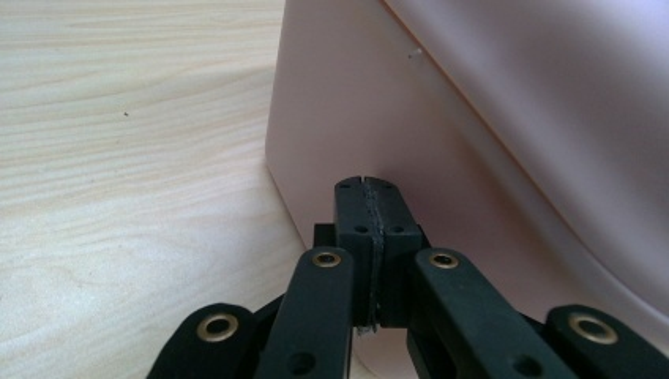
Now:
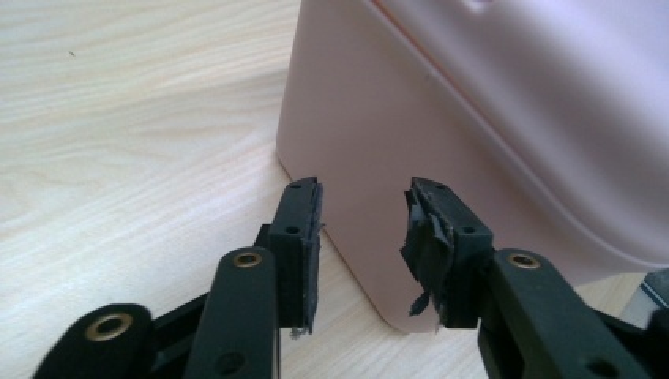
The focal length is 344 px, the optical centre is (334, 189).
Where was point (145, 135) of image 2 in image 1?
[193, 221]
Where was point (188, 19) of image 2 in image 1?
[253, 76]
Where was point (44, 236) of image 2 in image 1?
[58, 360]
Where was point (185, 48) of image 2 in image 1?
[247, 110]
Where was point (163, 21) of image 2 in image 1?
[226, 77]
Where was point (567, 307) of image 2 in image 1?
on the gripper
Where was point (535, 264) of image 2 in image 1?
on the gripper
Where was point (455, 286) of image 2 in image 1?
on the gripper
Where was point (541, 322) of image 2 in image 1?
on the gripper
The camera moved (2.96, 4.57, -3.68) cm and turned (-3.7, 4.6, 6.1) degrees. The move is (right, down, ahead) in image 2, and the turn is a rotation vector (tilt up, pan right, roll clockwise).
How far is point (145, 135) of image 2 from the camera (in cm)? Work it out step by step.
Same point in image 1: (193, 221)
Lens distortion: small
Without the rotation = (193, 221) rotated by (3.7, -4.6, -6.1) degrees = (164, 216)
Disparity in y = 216 − 135 = 81 px
Pixels from centre = 216 − 189 = 27 px
Depth = (focal length × move down − pixels from centre × move ahead) / disparity = (344 × 4.57 − 27 × (-3.68)) / 81 = (1572.08 − (-99.36)) / 81 = 1671.44 / 81 = 20.6 cm
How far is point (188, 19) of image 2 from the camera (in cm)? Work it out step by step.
Same point in image 1: (253, 76)
Lens distortion: small
Without the rotation = (253, 76) rotated by (3.7, -4.6, -6.1) degrees = (208, 59)
Disparity in y = 59 − 19 = 40 px
Pixels from centre = 59 − 189 = -130 px
Depth = (focal length × move down − pixels from centre × move ahead) / disparity = (344 × 4.57 − (-130) × (-3.68)) / 40 = (1572.08 − 478.4) / 40 = 1093.68 / 40 = 27.3 cm
